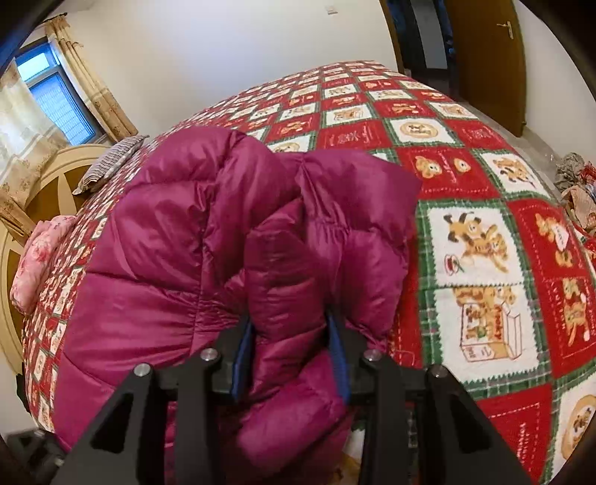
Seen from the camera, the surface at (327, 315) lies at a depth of 10 cm.
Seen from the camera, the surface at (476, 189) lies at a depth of 14 cm.
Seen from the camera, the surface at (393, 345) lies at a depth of 10 cm.
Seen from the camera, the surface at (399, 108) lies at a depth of 27 cm.
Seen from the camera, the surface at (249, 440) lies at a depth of 7 cm.
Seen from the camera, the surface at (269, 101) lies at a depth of 53 cm.
